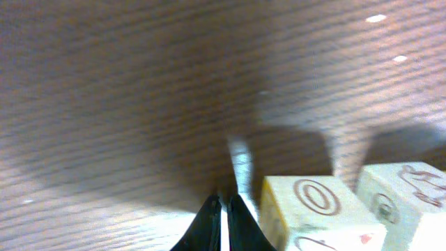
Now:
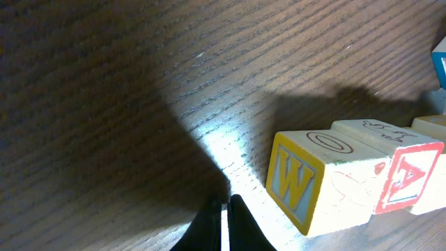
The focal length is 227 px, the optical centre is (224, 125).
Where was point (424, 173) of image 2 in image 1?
out of view
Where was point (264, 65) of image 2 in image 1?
[320, 115]
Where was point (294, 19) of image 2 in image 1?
[363, 80]
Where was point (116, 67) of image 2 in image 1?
[191, 86]
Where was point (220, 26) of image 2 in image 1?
[289, 73]
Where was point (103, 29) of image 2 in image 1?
[190, 55]
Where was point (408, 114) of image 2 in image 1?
out of view
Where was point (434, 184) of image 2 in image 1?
out of view
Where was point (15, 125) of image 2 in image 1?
[105, 111]
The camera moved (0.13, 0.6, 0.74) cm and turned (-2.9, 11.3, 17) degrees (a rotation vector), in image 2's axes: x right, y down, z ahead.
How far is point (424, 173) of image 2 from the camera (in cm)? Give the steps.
In image 1: out of view, so can't triangulate
Estimated depth ≈ 8.8 cm
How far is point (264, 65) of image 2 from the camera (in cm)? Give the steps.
In image 1: (320, 115)
Lens distortion: small
Corrected for the turn = (320, 115) rotated by (2.9, -11.3, -17) degrees = (263, 85)
Shift in y = 85 - 65 = 20 px
Pixels from centre = 85 - 125 = -40 px
Depth = (focal length * move down - pixels from centre * move ahead) / shift = (227 * 0.6 - (-40) * 0.74) / 20 = (136.2 - (-29.6)) / 20 = 165.8 / 20 = 8.3 cm
